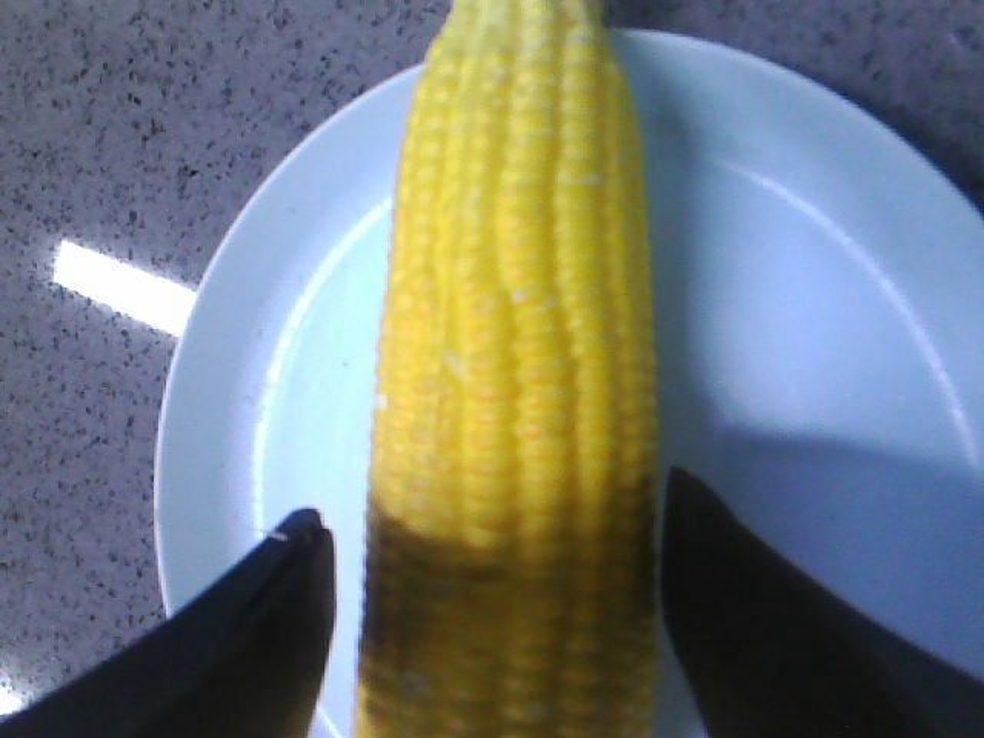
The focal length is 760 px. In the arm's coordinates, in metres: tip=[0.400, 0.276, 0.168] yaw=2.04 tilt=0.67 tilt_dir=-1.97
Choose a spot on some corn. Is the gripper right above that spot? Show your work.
Corn: pixel (511, 626)
Spot straight below the gripper: (506, 559)
Gap right in the picture ~ 0.005 m
Gap up in the picture ~ -0.007 m
Picture right, in the arm's axes = (cos(yaw), sin(yaw)) = (cos(2.04), sin(2.04)) = (-0.452, 0.892)
Picture up, in the arm's axes = (-sin(yaw), cos(yaw)) = (-0.892, -0.452)
Move = gap right * picture right + gap up * picture up = 0.005 * (-0.452, 0.892) + (-0.007) * (-0.892, -0.452) = (0.004, 0.008) m
Goal = tip + move = (0.400, 0.276) + (0.004, 0.008) = (0.404, 0.284) m
Length of the move = sqrt(0.004**2 + 0.008**2) = 0.009 m
Lined up (within 0.02 m)? 0.009 < 0.02, so yes
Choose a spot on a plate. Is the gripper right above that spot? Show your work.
Plate: pixel (818, 277)
Spot straight below the gripper: (506, 559)
Gap right in the picture ~ 0.044 m
Gap up in the picture ~ 0.045 m
Picture right, in the arm's axes = (cos(yaw), sin(yaw)) = (cos(2.04), sin(2.04)) = (-0.452, 0.892)
Picture up, in the arm's axes = (-sin(yaw), cos(yaw)) = (-0.892, -0.452)
Move = gap right * picture right + gap up * picture up = 0.044 * (-0.452, 0.892) + 0.045 * (-0.892, -0.452) = (-0.060, 0.019) m
Goal = tip + move = (0.400, 0.276) + (-0.060, 0.019) = (0.340, 0.295) m
Length of the move = sqrt((-0.060)**2 + 0.019**2) = 0.063 m
Lined up (within 0.02 m)? 0.063 >= 0.02, so no
